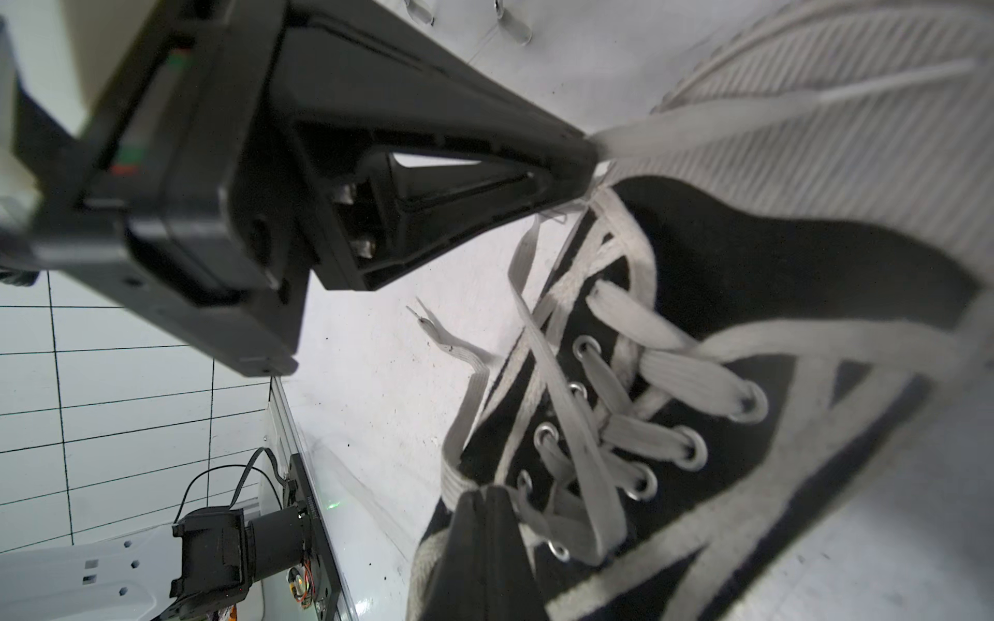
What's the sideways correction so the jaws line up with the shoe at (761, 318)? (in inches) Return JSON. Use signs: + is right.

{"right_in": 2.3}

